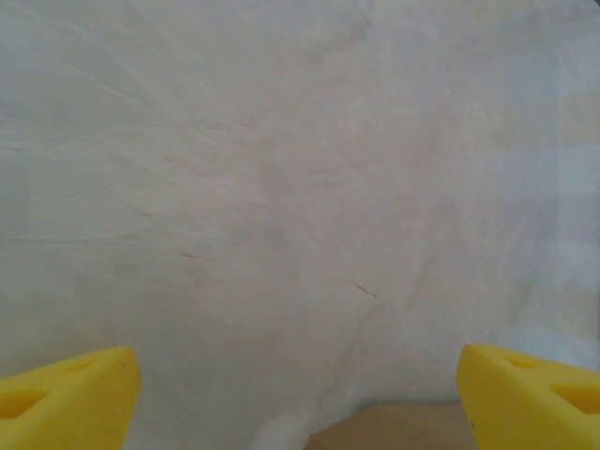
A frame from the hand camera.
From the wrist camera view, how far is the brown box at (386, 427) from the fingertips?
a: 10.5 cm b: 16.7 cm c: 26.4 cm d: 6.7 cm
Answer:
a
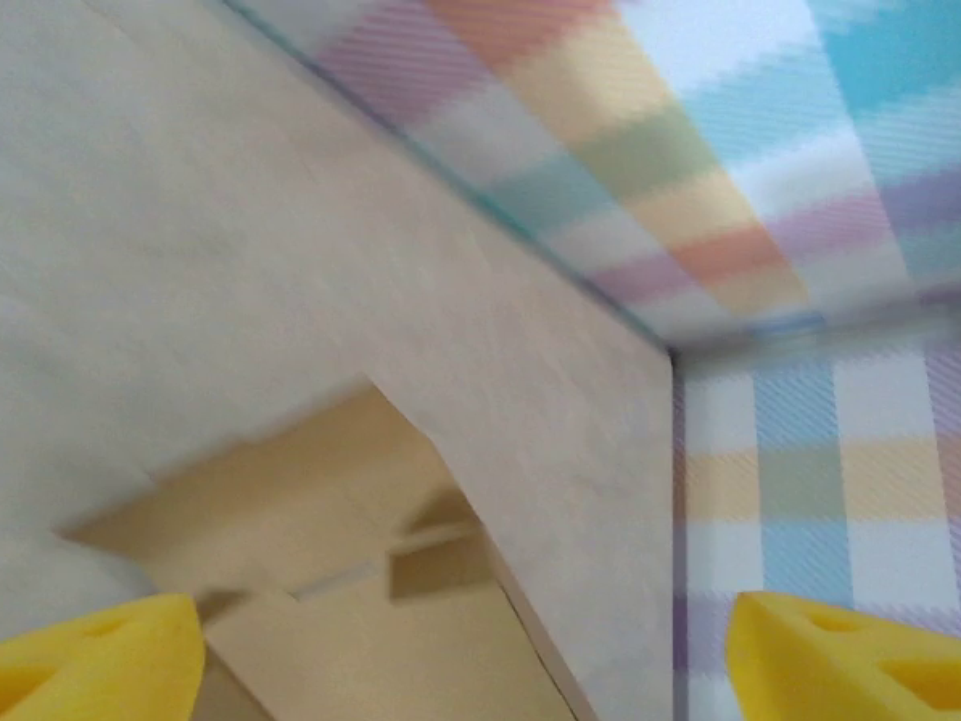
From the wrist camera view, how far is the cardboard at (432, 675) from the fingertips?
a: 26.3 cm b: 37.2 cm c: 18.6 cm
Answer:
c
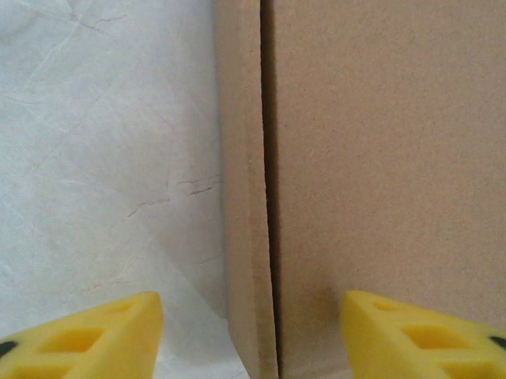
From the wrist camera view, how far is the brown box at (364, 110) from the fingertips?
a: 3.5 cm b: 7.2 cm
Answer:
b
